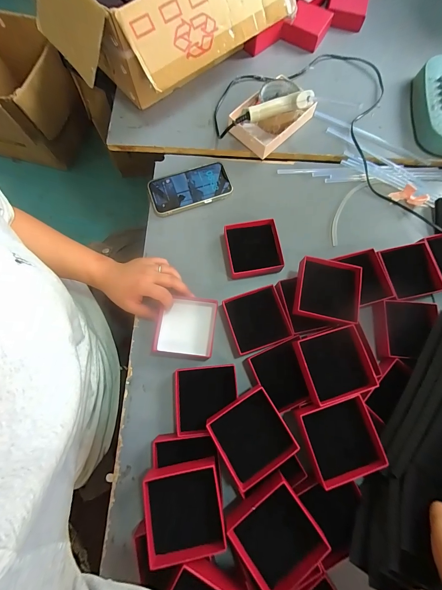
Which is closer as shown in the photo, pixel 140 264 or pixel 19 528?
pixel 19 528

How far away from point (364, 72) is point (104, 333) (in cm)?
77.3

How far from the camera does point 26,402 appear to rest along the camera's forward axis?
26.7cm

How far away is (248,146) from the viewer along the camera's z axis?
0.503 meters

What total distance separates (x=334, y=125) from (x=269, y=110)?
184 mm

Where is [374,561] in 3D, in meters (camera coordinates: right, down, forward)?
(0.176, 0.300, 0.323)

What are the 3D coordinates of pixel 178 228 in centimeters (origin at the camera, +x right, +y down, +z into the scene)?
(-7.8, -12.4, 48.6)

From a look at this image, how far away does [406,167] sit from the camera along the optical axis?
51.3 centimetres

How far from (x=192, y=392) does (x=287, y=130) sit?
491 mm

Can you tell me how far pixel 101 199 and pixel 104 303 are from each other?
1.130 metres

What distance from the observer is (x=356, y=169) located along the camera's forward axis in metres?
0.506

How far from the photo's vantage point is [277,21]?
1.602 feet

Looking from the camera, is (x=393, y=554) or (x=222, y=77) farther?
(x=222, y=77)

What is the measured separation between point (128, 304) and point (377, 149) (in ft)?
1.859

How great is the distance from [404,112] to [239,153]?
0.366 metres

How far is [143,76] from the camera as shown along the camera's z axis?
1.517 feet

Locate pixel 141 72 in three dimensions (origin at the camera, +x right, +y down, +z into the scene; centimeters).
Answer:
(-14.1, -39.9, 45.7)

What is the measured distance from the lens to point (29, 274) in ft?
0.978

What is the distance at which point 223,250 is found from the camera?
48.0 centimetres

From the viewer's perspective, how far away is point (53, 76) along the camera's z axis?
1.139 metres

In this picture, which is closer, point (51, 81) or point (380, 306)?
point (380, 306)

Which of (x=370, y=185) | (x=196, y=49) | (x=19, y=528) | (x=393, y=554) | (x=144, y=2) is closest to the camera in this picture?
(x=19, y=528)

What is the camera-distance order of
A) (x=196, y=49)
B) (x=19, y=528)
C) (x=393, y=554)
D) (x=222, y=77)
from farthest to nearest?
1. (x=222, y=77)
2. (x=196, y=49)
3. (x=393, y=554)
4. (x=19, y=528)
